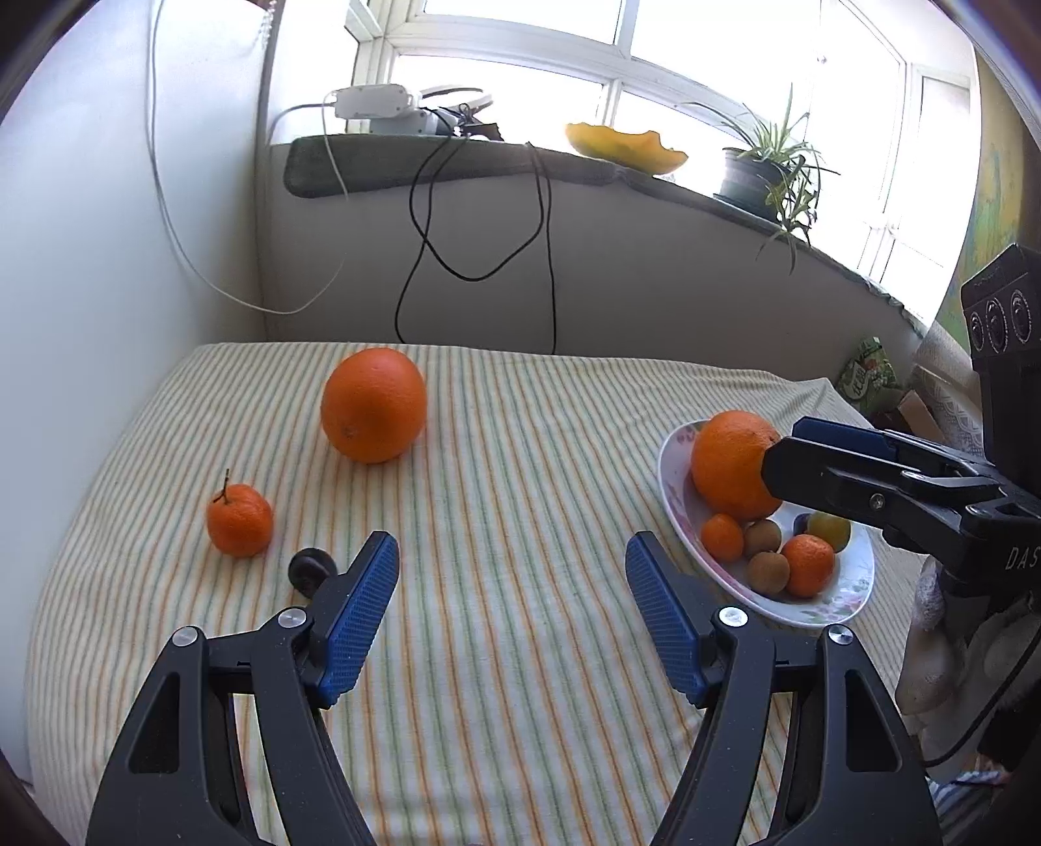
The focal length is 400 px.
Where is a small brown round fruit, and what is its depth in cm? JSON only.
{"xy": [768, 568], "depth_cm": 17.5}
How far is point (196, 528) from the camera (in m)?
0.168
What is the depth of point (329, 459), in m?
0.229
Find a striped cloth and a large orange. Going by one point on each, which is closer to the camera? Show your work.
Striped cloth: at (511, 709), depth ≈ 13.6 cm
Large orange: at (374, 397), depth ≈ 20.5 cm
Depths: 13.6 < 20.5
Closer to the camera: striped cloth
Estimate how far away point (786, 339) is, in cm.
63.7
